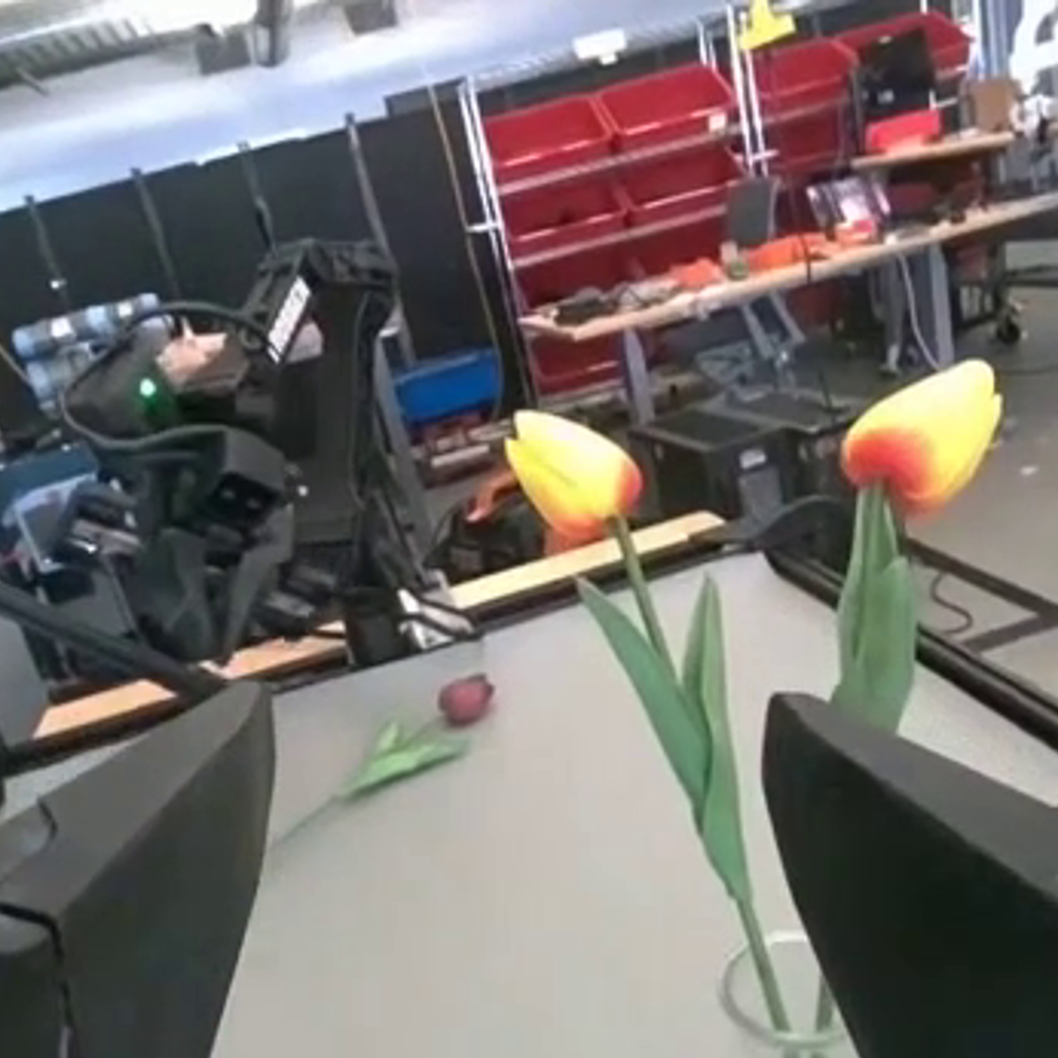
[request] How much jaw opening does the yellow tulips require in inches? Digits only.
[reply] 1.3
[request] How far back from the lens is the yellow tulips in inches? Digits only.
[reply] 12.6
